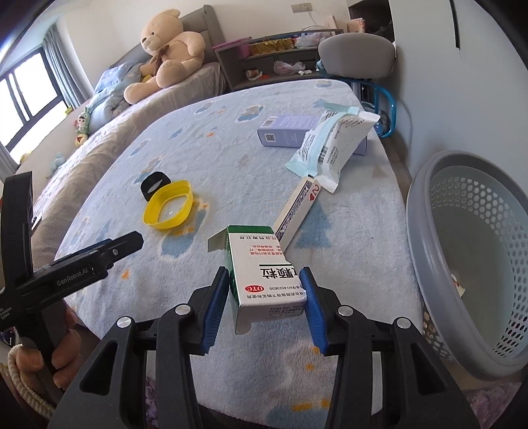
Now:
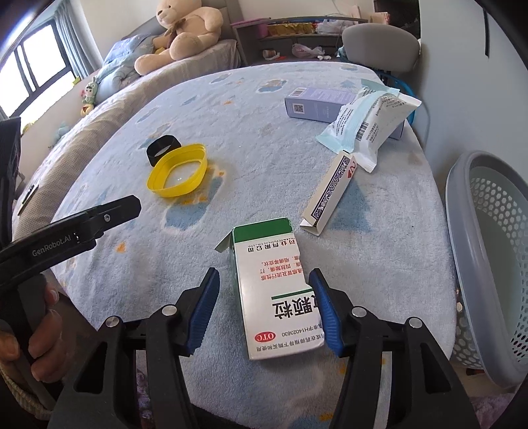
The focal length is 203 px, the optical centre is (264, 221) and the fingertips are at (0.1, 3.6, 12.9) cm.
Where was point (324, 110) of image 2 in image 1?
[292, 137]
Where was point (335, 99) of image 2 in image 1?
[301, 126]
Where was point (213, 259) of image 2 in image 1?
[200, 280]
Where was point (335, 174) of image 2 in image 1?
[297, 198]
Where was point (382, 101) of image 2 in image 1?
[340, 123]
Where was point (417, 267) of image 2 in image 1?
[376, 274]
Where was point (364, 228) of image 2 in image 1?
[325, 245]
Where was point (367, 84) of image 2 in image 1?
[329, 107]
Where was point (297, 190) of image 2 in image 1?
[267, 217]
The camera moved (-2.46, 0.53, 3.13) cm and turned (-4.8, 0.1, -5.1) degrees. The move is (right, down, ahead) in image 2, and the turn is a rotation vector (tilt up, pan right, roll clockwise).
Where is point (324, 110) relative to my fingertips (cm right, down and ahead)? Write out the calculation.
In image 1: (292, 137)
Lens distortion: too large to triangulate
Estimated depth ≈ 21.4 cm
Right of the camera ≈ 7.3 cm
Down from the camera ≈ -13.5 cm
Offset = (right, down, depth) - fingertips = (7.3, -13.5, 21.4) - (0.1, 3.6, 12.9) = (7.2, -17.1, 8.5) cm
Between the fingers? no
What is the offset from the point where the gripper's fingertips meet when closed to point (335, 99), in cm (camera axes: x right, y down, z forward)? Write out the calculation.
In image 1: (301, 126)
Lens distortion: too large to triangulate
Estimated depth ≈ 20.0 cm
Right of the camera ≈ 8.4 cm
Down from the camera ≈ -14.5 cm
Offset = (right, down, depth) - fingertips = (8.4, -14.5, 20.0) - (0.1, 3.6, 12.9) = (8.3, -18.1, 7.1) cm
Between the fingers? no
